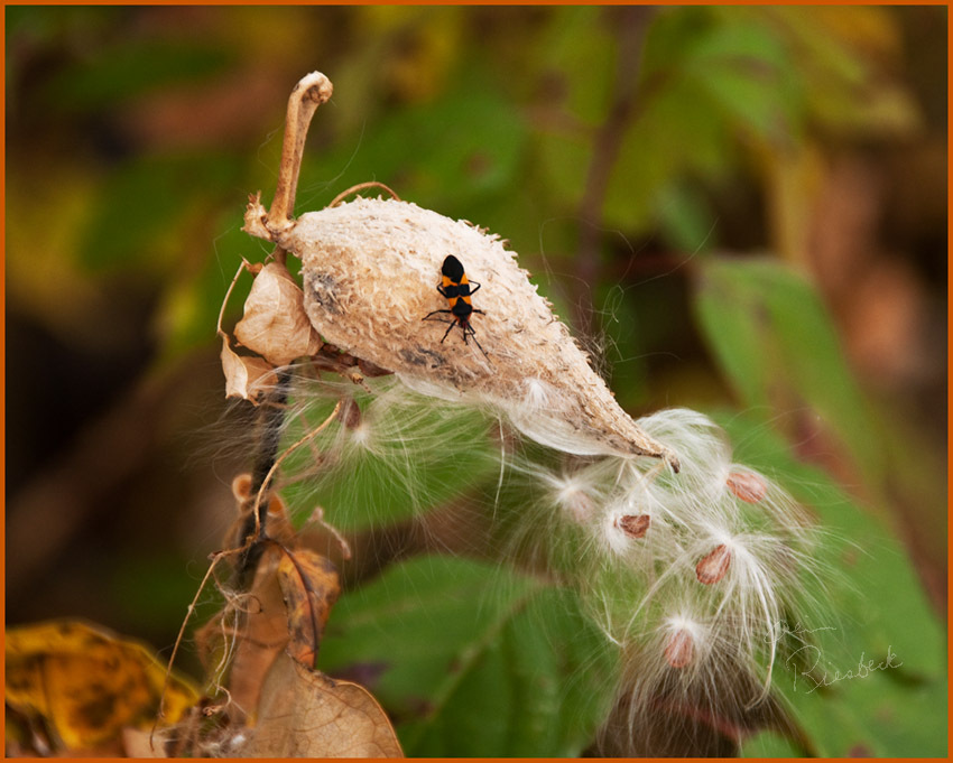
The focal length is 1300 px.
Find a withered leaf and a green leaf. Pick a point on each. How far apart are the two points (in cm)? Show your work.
Withered leaf: pixel (253, 636), depth ≈ 25.2 cm
Green leaf: pixel (853, 626), depth ≈ 29.5 cm
Offset in the image plane ≈ 12.9 cm
Depth offset = 29.5 - 25.2 = 4.3 cm
Distance = sqrt(offset in the image plane^2 + depth offset^2) = sqrt(12.9^2 + 4.3^2) = 13.6 cm
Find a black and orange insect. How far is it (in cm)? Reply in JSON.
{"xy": [458, 299], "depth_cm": 21.7}
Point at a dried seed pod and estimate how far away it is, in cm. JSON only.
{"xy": [401, 290], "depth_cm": 21.9}
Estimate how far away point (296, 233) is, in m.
0.228
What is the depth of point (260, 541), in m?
0.239
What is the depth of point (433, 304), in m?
0.219
